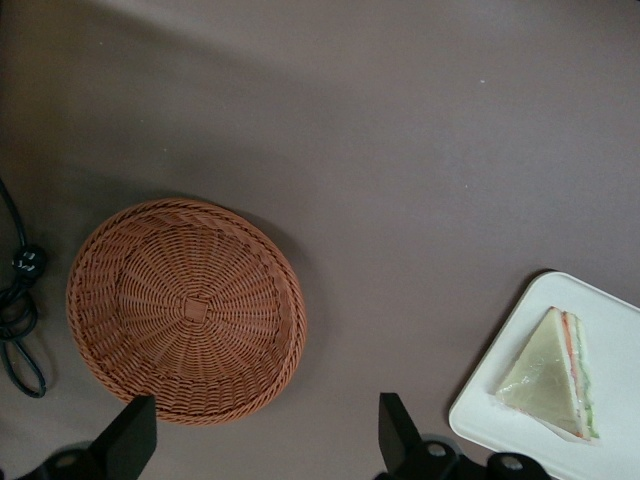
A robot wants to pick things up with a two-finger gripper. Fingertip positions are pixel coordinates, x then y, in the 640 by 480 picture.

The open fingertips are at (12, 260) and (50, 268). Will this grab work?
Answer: Yes

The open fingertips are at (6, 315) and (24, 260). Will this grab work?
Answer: No

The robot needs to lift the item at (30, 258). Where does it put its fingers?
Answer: [[15, 237], [46, 285]]

